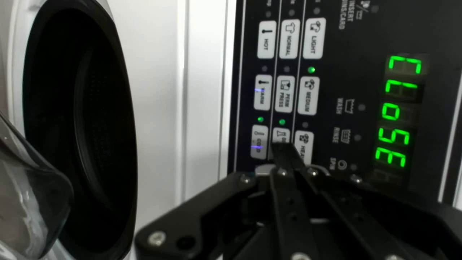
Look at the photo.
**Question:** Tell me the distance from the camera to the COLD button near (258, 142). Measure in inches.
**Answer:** 7.9 inches

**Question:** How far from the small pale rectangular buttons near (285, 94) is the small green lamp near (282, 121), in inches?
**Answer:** 0.8 inches

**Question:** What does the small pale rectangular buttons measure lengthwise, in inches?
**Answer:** 1.0 inches

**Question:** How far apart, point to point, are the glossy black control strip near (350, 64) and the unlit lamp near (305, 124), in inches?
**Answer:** 1.8 inches

